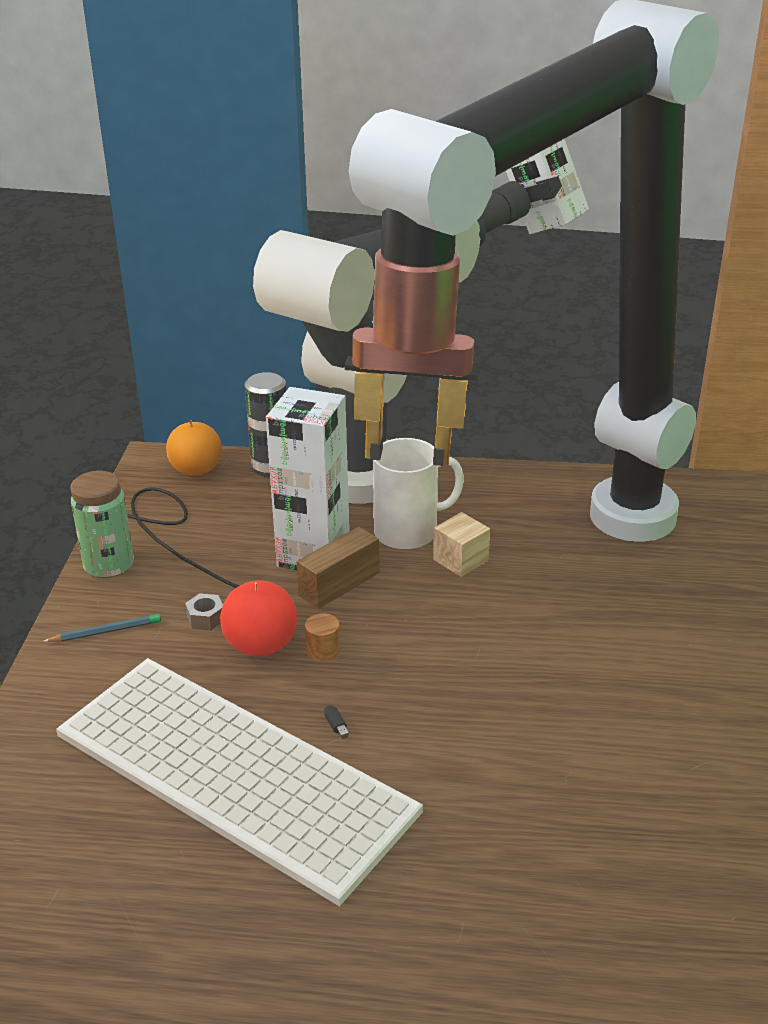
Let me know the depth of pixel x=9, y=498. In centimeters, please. 323
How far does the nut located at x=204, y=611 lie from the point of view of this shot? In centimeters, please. 139
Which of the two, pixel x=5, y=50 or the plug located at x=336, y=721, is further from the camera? pixel x=5, y=50
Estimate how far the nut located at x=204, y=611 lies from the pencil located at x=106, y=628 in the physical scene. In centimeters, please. 11
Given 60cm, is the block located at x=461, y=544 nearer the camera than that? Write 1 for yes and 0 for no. 0
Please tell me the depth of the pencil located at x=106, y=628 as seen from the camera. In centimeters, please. 136
